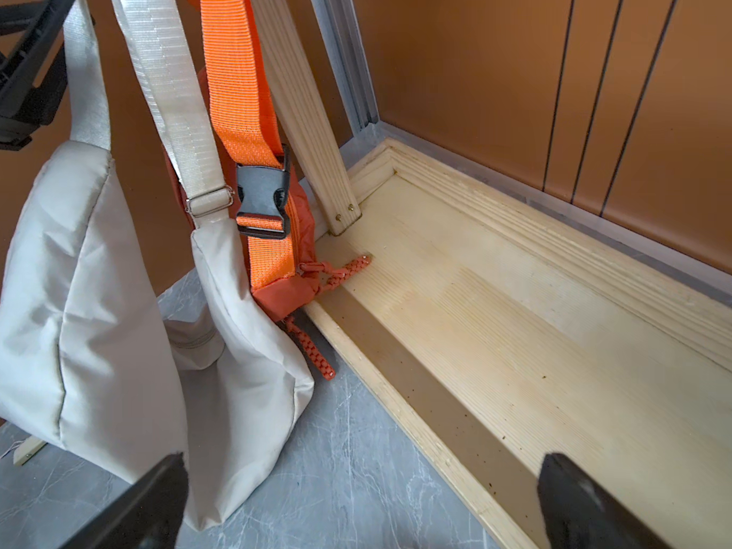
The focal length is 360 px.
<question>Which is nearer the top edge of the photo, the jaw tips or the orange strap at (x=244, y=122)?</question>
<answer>The orange strap at (x=244, y=122).</answer>
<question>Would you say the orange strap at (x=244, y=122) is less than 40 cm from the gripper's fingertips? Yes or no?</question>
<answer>Yes.</answer>
